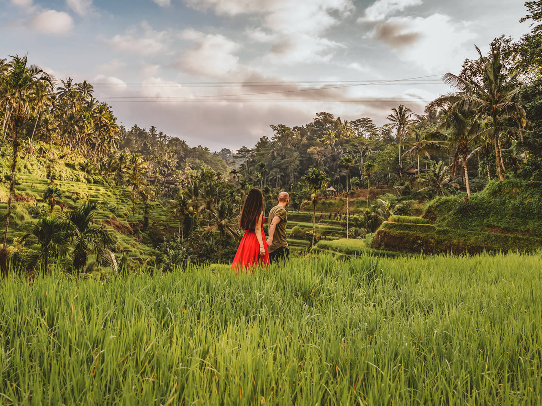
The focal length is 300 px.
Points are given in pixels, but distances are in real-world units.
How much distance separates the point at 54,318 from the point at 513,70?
3120 centimetres

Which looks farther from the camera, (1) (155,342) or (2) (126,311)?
(2) (126,311)

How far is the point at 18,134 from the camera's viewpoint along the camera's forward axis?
49.5 ft

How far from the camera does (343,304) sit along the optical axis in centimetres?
249

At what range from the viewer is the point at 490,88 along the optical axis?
67.5 ft

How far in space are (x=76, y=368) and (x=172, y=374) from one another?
402 mm

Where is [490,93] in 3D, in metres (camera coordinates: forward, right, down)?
(20.64, 13.67, -6.95)

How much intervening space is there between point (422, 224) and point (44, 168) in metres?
46.8

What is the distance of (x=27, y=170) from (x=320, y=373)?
48.3 metres

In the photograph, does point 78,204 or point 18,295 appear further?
point 78,204

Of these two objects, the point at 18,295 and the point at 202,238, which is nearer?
the point at 18,295

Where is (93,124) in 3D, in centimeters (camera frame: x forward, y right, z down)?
(5001, -3211, -1412)

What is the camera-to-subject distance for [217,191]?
1460 inches

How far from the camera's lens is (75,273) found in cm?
236

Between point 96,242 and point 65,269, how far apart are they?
10.9 m

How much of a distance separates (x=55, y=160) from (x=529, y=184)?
181 ft

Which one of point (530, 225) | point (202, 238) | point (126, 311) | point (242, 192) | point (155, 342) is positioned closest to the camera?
point (155, 342)

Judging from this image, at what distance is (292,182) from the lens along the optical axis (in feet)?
227

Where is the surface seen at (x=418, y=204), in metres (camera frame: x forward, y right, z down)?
(41.04, 18.68, 0.15)

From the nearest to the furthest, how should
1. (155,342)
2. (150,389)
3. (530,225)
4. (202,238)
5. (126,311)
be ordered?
(150,389), (155,342), (126,311), (530,225), (202,238)

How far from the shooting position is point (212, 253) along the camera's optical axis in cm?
3272

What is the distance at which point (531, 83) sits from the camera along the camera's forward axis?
58.7 ft

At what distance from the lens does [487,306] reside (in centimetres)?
279
